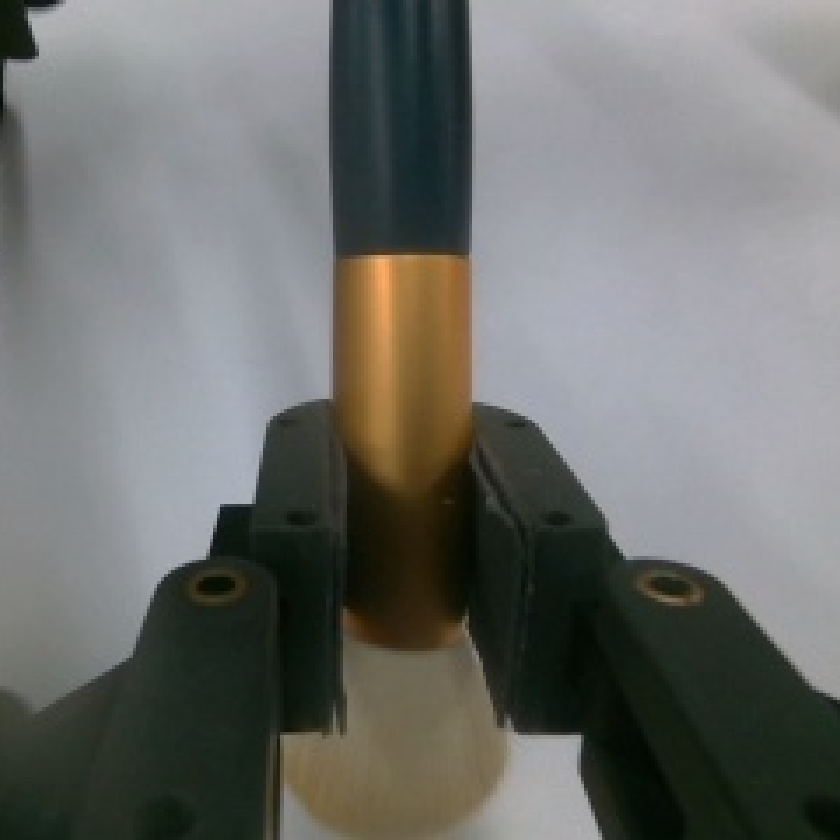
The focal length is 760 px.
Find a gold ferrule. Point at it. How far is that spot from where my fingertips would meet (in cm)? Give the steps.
Where the fingertips would meet: pixel (388, 463), depth ≈ 11.2 cm
Gold ferrule: pixel (404, 295), depth ≈ 7.3 cm
Forward = object depth − fingertip depth = 7.3 − 11.2 = -3.9 cm
Right of the fingertips ≈ -0.1 cm
Down from the fingertips ≈ -1.8 cm
Distance = √(forward² + right² + down²) = √((-3.9)² + (-0.1)² + (-1.8)²) = 4.3 cm
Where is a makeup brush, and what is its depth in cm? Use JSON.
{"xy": [386, 778], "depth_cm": 7.7}
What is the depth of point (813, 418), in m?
0.183
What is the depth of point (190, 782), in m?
0.045
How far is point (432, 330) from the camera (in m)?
0.075
